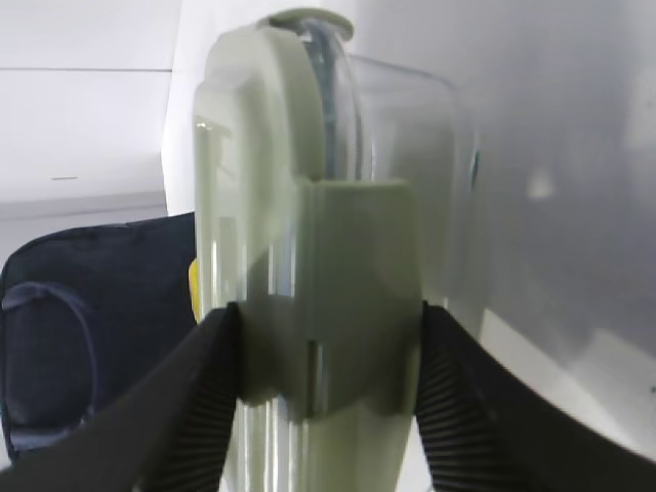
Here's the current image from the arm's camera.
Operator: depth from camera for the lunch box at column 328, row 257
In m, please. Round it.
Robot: Approximately 0.10 metres
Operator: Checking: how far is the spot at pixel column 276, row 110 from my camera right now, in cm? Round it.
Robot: Approximately 10 centimetres
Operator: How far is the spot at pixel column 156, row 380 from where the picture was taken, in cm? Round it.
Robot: Approximately 8 centimetres
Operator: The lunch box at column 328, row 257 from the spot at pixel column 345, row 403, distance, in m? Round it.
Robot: Approximately 0.03 metres
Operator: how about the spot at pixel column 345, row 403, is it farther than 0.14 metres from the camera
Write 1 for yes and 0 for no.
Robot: 0
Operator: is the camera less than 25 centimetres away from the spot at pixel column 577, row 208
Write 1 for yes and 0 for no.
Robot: 1
